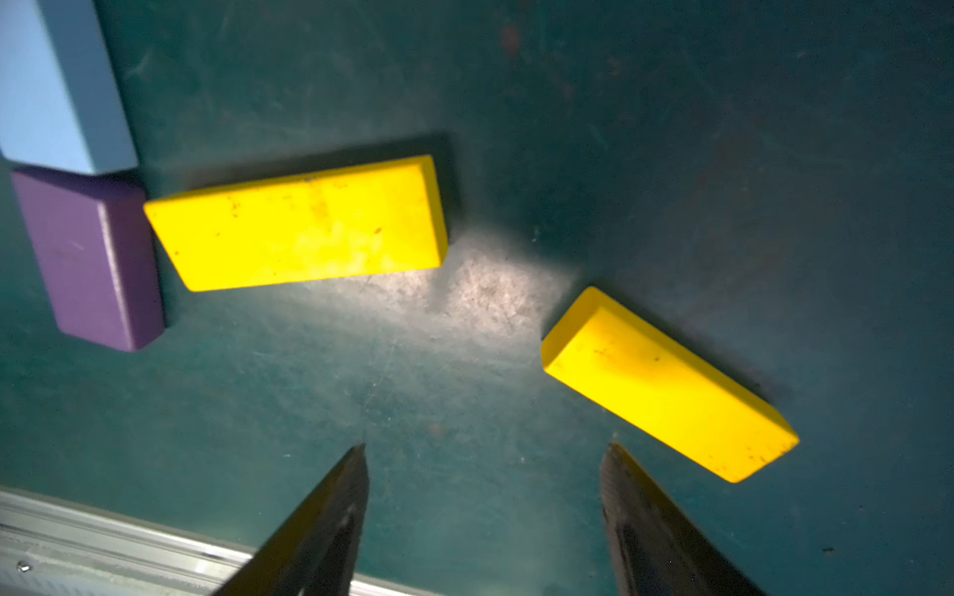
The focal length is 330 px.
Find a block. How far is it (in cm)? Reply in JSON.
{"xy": [607, 352], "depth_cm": 11.0}
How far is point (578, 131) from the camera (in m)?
0.098
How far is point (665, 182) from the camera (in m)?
0.101
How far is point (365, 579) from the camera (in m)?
0.216
